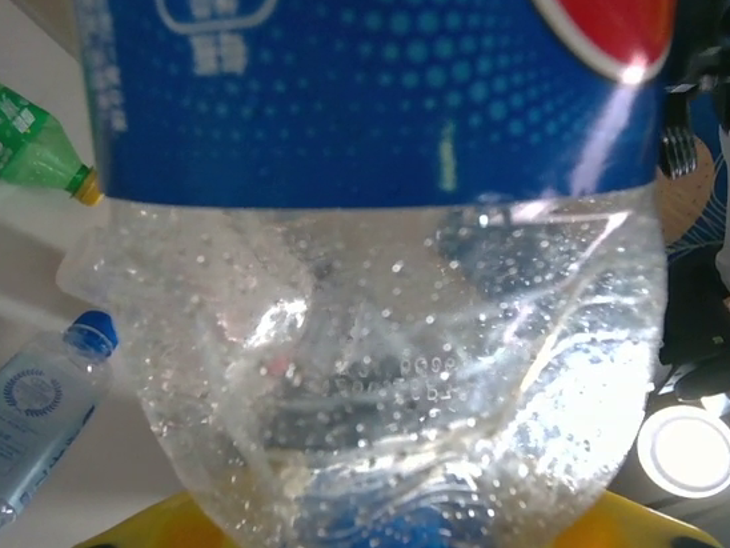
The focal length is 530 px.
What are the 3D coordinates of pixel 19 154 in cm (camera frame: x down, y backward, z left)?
(-8.7, -38.9, 25.1)

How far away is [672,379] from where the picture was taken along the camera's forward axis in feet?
1.26

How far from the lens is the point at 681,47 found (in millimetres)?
94

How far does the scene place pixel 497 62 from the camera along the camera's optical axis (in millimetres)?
49

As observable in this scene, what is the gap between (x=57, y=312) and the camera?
394 mm

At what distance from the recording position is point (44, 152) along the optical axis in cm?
40.1

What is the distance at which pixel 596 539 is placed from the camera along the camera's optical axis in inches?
2.39

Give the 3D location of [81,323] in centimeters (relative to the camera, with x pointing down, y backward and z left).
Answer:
(3.4, -36.2, 19.3)

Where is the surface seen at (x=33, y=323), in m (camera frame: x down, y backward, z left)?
(0.035, -0.377, 0.235)

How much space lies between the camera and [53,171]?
413mm

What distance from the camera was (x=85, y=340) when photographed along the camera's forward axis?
1.139ft

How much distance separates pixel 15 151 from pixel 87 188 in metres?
0.06

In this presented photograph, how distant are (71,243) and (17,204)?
0.05 m

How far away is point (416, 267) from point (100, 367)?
351mm

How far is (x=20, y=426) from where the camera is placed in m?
0.28
